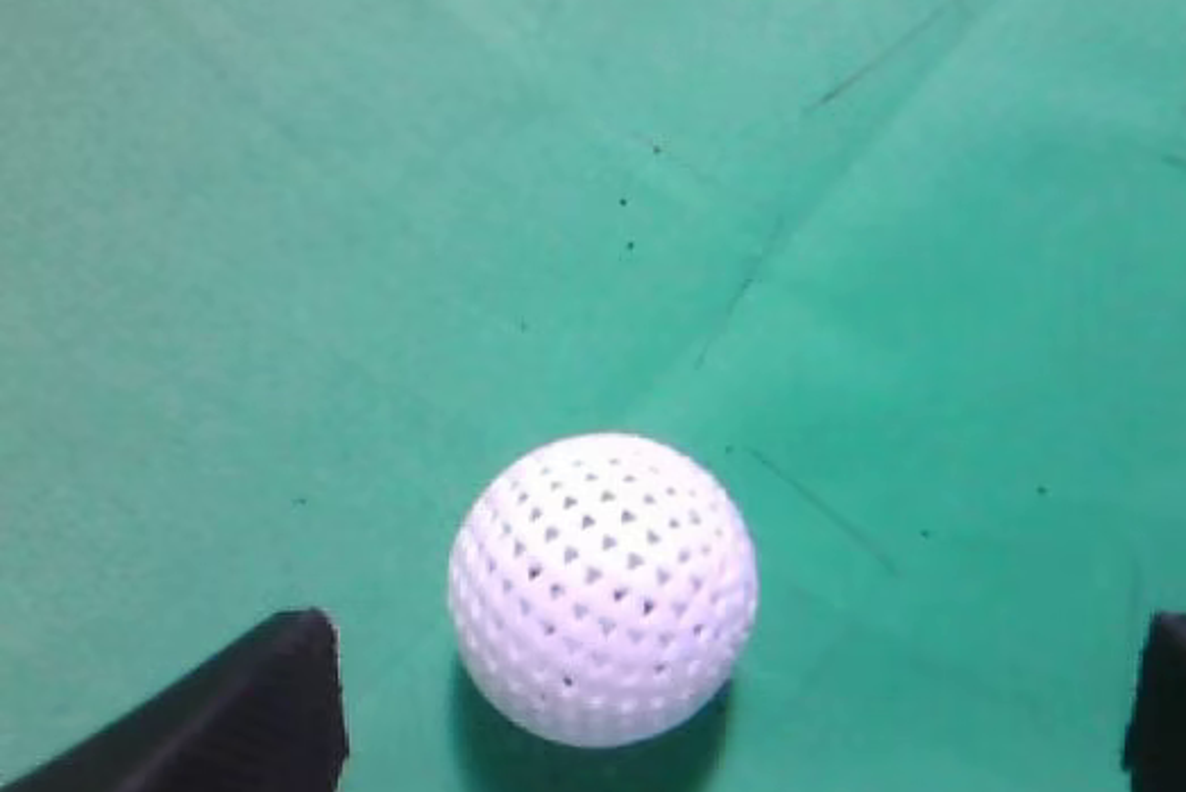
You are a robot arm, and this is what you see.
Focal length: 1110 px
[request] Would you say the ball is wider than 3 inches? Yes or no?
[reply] No.
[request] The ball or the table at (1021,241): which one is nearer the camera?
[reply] The ball.
